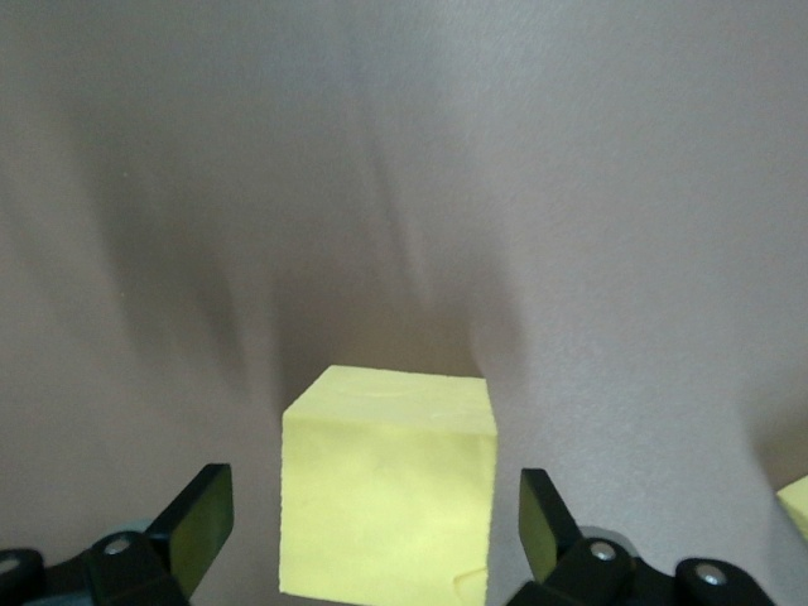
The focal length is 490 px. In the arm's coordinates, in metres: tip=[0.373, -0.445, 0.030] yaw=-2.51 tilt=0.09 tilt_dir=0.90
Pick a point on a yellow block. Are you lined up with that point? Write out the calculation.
Yellow block: pixel (385, 486)
Where the gripper would land: (377, 493)
Error right in the picture: about 0.005 m
Error up in the picture: about 0.012 m
Picture right, in the arm's axes = (cos(yaw), sin(yaw)) = (cos(-2.51), sin(-2.51)) = (-0.807, -0.590)
Picture up, in the arm's axes = (-sin(yaw), cos(yaw)) = (0.590, -0.807)
Move = error right * picture right + error up * picture up = 0.005 * (-0.807, -0.590) + 0.012 * (0.590, -0.807) = (0.003, -0.013) m
Target = tip + move = (0.373, -0.445) + (0.003, -0.013) = (0.376, -0.458) m
Distance to move = sqrt(0.003^2 + (-0.013)^2) = 0.013 m
Lined up (within 0.02 m)? 0.013 < 0.02, so yes
